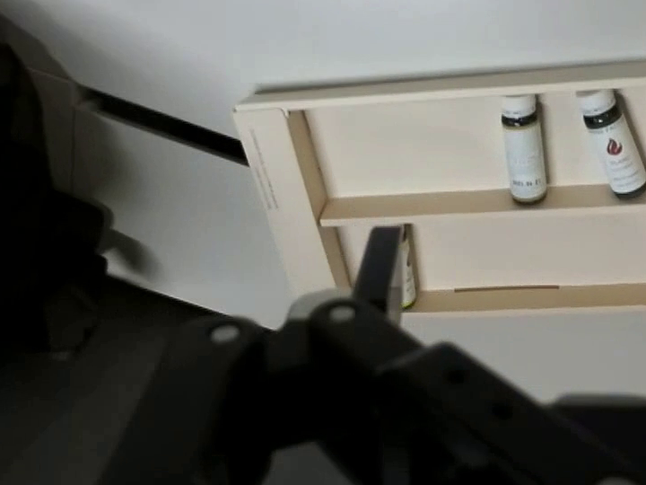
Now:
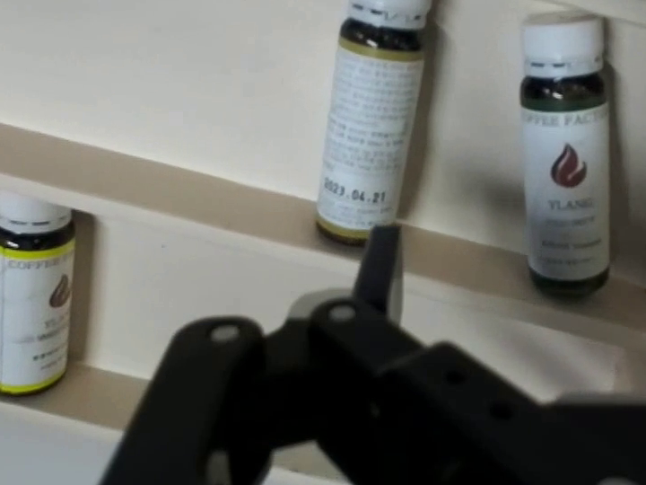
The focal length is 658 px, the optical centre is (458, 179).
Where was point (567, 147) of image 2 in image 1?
[610, 139]
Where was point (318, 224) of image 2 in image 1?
[513, 199]
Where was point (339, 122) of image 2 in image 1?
[512, 157]
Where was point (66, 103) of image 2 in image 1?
[389, 180]
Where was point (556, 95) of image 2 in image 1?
[600, 120]
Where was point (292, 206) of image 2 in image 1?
[500, 193]
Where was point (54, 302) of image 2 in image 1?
[408, 264]
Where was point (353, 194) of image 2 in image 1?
[527, 183]
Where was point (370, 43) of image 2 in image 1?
[516, 124]
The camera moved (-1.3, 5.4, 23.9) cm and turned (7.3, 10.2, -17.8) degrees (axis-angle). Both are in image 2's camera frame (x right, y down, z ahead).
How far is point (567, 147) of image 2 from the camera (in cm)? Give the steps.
Same point in image 1: (610, 139)
Lens distortion: small
Without the rotation = (610, 139) rotated by (-7.3, -10.2, 17.8) degrees = (484, 251)
Shift in y = 251 - 147 = 104 px
Pixels from centre = 251 - 179 = 72 px
Depth = (focal length · move down - pixels from centre · move ahead) / shift = (658 · 5.4 - 72 · 23.9) / 104 = (3553.2 - 1720.8) / 104 = 1832.4 / 104 = 17.6 cm
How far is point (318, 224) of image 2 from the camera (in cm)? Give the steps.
Same point in image 1: (513, 199)
Lens distortion: small
Without the rotation = (513, 199) rotated by (-7.3, -10.2, 17.8) degrees = (375, 281)
Shift in x = 375 - 318 = 57 px
Pixels from centre = 375 - 458 = -83 px
Depth = (focal length · move right - pixels from centre · move ahead) / shift = (658 · (-1.3) - (-83) · 23.9) / 57 = (-855.4 - (-1983.7)) / 57 = 1128.3 / 57 = 19.8 cm
